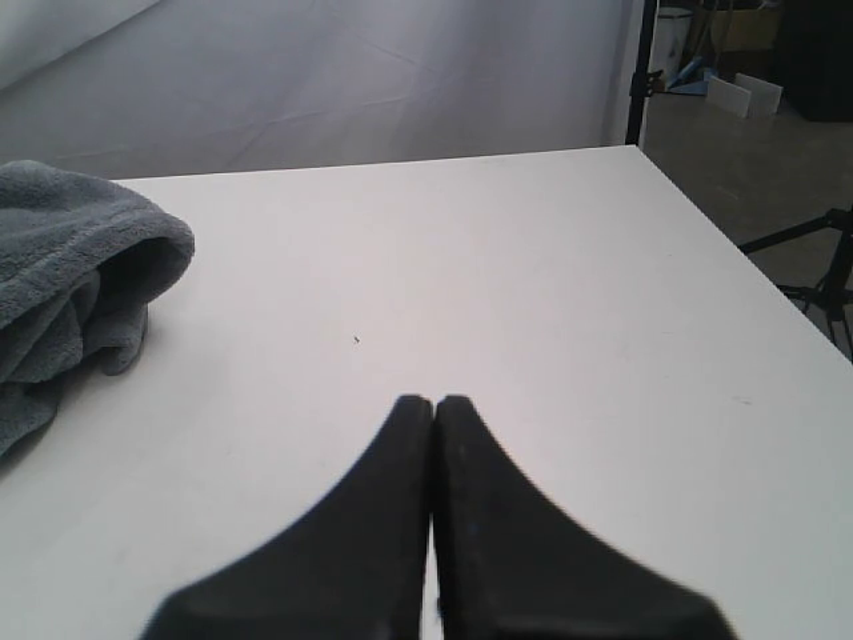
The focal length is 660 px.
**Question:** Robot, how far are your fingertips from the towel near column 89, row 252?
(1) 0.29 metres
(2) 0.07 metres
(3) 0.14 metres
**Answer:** 1

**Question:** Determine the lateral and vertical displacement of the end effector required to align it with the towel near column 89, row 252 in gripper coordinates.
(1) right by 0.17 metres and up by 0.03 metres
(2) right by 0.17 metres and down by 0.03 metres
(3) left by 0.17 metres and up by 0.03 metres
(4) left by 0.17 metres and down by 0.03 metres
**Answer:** 4

